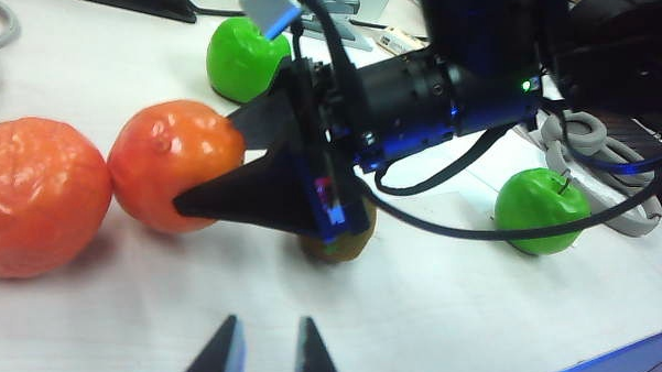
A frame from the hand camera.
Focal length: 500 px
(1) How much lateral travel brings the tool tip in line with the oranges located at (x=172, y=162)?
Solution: 68 millimetres to the left
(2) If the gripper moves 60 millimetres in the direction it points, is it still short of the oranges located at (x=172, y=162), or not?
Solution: yes
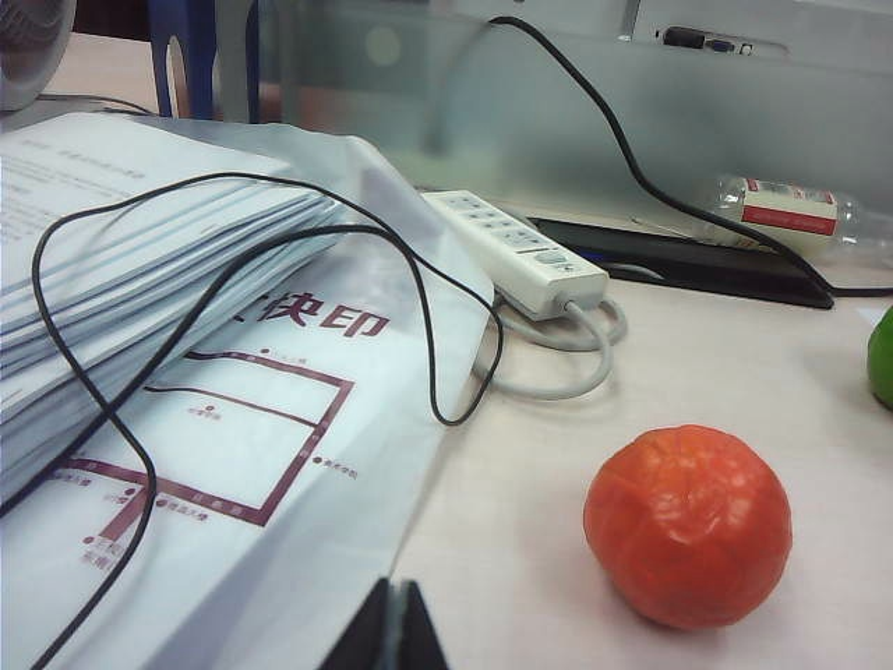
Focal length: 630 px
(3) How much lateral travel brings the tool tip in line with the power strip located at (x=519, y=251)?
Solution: 50 millimetres to the right
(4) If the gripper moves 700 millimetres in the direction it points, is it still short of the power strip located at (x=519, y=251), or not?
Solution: no
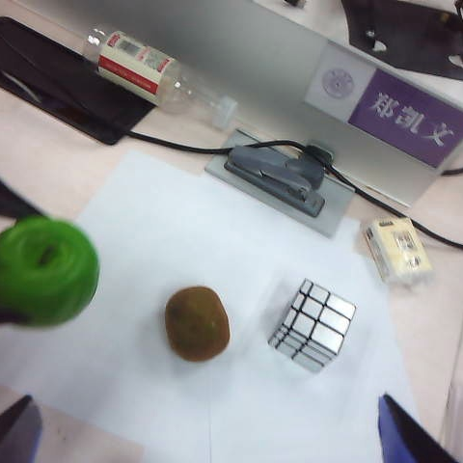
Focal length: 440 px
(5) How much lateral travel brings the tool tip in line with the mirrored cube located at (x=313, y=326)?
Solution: 64 millimetres to the right
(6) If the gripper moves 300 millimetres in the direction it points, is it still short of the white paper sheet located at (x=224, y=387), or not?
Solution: no
